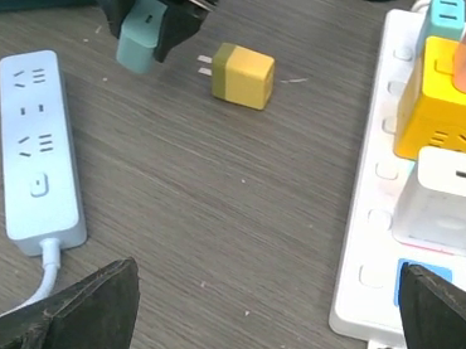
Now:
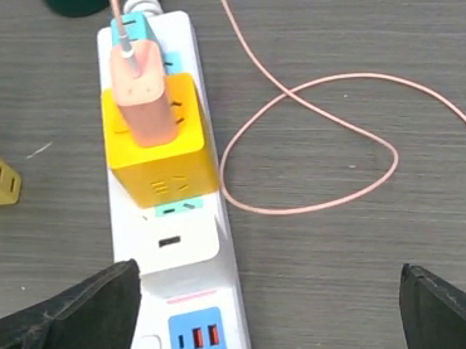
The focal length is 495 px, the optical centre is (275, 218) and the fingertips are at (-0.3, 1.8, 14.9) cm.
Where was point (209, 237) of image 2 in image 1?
out of view
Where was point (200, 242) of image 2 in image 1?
out of view
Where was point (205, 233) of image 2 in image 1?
out of view
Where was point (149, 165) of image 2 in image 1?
[453, 108]
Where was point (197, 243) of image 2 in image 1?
out of view
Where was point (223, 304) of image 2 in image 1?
[456, 270]
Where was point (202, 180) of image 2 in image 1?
out of view
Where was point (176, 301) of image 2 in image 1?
[411, 246]
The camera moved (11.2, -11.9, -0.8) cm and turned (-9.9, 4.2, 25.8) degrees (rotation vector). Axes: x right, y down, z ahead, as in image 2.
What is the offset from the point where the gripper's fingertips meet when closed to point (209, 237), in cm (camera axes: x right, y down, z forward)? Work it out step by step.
Same point in image 1: out of view, so can't triangulate
Depth ≈ 26.9 cm
Right of the camera = (x - centre x) · depth / focal length = (209 - 275) · 26.9 / 495 = -3.6 cm
Down from the camera = (y - centre y) · depth / focal length = (237 - 218) · 26.9 / 495 = 1.0 cm
Offset = (right, down, depth) - fingertips = (-3.6, 1.0, 26.9) - (-0.3, 1.8, 14.9) = (-3.3, -0.8, 12.0) cm
Between the fingers? no
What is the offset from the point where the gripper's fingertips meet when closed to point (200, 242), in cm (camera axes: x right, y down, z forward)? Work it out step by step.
Same point in image 1: out of view, so can't triangulate
Depth ≈ 26.9 cm
Right of the camera = (x - centre x) · depth / focal length = (200 - 275) · 26.9 / 495 = -4.1 cm
Down from the camera = (y - centre y) · depth / focal length = (242 - 218) · 26.9 / 495 = 1.3 cm
Offset = (right, down, depth) - fingertips = (-4.1, 1.3, 26.9) - (-0.3, 1.8, 14.9) = (-3.8, -0.5, 12.0) cm
Between the fingers? no
